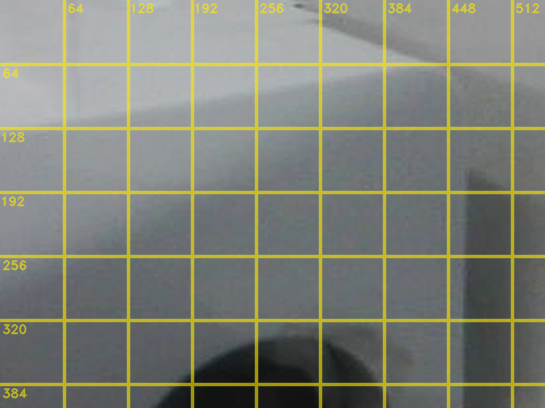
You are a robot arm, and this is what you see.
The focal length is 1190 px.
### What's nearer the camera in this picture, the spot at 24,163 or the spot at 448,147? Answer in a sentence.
The closer one is the spot at 24,163.

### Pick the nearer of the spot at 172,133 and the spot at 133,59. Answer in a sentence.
The spot at 172,133 is the nearer one.

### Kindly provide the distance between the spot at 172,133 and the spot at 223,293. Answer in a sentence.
It's about 1.6 centimetres.

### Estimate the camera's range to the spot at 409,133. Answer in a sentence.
It's roughly 12.1 centimetres from the lens.

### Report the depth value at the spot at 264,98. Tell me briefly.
Approximately 11.2 centimetres.

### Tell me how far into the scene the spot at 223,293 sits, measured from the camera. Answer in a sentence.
It's roughly 11.2 centimetres from the lens.

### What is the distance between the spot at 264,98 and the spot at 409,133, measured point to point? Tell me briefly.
~1.7 centimetres

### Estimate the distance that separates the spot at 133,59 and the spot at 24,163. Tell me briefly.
~3.3 centimetres

